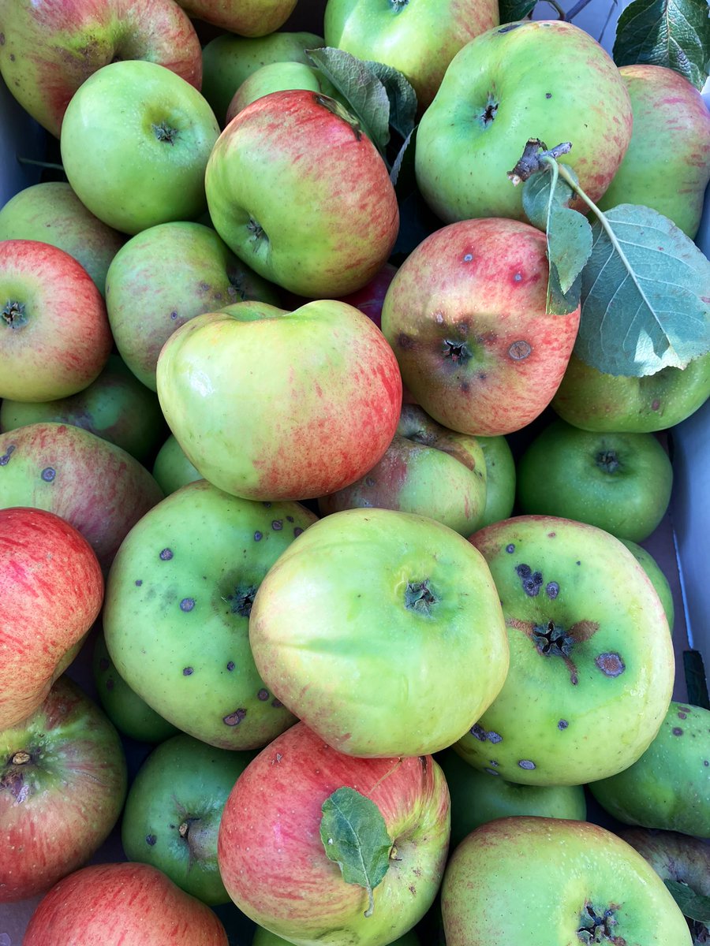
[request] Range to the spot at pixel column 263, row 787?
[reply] 289 millimetres
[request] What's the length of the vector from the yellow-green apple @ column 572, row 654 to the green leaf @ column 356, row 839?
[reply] 98 millimetres
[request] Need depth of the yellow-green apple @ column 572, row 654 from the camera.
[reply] 316 millimetres
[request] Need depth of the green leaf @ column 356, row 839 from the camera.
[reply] 271 millimetres
